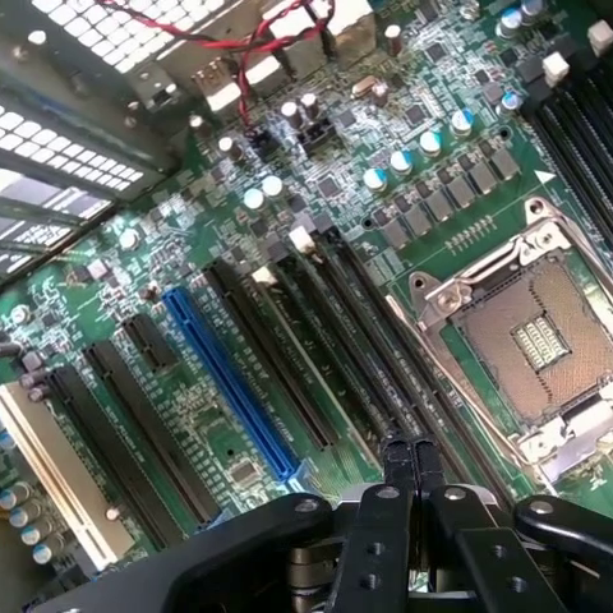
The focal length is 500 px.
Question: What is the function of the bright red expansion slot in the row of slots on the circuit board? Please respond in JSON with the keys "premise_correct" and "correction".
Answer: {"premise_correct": false, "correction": "The brightly coloured slot in the row is blue, not red."}

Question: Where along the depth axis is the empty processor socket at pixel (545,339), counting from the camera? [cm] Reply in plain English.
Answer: Maybe 20.7 cm.

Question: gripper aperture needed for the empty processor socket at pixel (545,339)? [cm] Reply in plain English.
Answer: Probably around 4.8 cm.

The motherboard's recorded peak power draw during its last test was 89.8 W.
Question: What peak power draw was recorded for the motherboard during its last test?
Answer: 89.8 W

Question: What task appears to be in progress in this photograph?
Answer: A gripper appears to be working on a computer motherboard, possibly to install or remove a component.

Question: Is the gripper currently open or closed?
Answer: Closed, or very nearly so.

